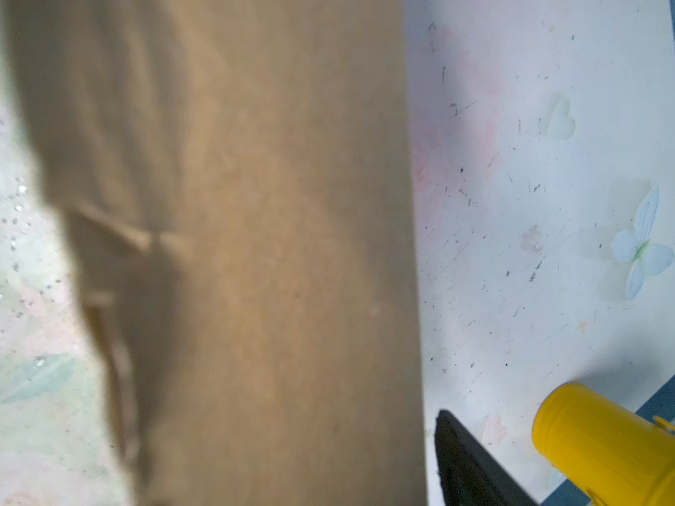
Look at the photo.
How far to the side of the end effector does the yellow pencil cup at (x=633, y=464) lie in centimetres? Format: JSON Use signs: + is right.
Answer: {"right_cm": 27.1}
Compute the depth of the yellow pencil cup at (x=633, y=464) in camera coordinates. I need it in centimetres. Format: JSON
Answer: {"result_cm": 25.1}
